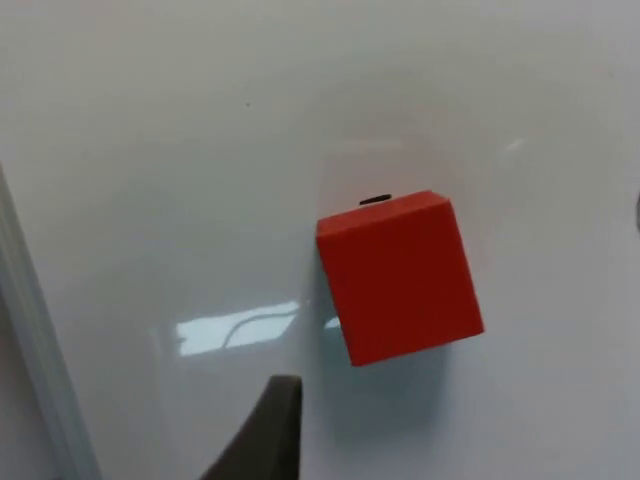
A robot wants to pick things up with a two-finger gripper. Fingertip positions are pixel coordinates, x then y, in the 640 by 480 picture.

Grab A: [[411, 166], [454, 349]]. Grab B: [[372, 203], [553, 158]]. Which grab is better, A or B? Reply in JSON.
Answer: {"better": "A", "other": "finger_hits_object"}

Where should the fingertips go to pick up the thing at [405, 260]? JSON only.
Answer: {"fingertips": [[303, 295], [478, 247]]}

